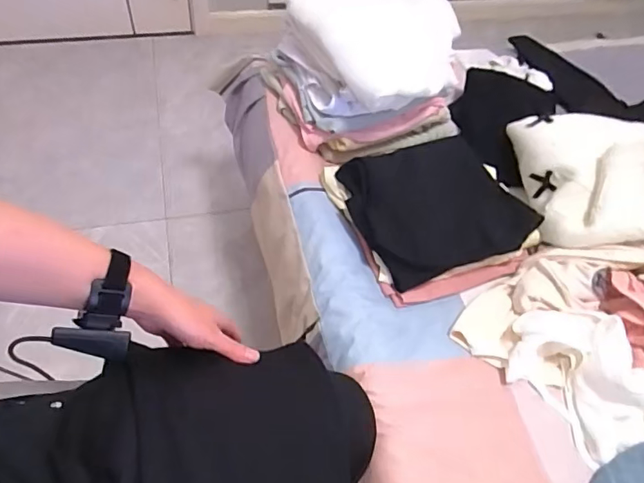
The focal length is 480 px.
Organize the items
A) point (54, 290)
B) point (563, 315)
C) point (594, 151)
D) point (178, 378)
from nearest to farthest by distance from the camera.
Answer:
point (54, 290)
point (178, 378)
point (563, 315)
point (594, 151)

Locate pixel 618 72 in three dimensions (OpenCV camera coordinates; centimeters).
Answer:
(64.4, -36.9, 109.5)

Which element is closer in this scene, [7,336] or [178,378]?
[178,378]

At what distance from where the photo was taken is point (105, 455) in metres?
0.35

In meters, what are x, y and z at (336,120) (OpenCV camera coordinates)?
(0.022, -0.196, 0.781)

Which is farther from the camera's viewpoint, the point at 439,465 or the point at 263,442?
the point at 439,465

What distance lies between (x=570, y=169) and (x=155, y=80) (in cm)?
120.5

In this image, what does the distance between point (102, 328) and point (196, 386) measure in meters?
0.11

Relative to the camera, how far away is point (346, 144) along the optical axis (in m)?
0.80

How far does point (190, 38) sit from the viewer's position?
1658 mm

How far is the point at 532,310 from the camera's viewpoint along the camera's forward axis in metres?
0.70

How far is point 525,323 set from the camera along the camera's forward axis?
0.69m

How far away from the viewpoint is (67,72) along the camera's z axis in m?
1.49

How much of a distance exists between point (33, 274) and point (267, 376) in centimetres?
24.3

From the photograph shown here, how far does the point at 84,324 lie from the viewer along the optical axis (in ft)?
1.43

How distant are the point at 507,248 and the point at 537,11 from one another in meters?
1.55

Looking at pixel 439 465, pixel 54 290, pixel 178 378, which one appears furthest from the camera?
pixel 439 465

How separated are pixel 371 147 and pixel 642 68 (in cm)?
69.2

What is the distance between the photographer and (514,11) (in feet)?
6.12

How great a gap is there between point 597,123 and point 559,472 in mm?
518

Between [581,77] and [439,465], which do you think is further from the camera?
[581,77]

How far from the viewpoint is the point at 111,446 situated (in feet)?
1.20

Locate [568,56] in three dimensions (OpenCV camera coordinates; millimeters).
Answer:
(544, -409, 1105)
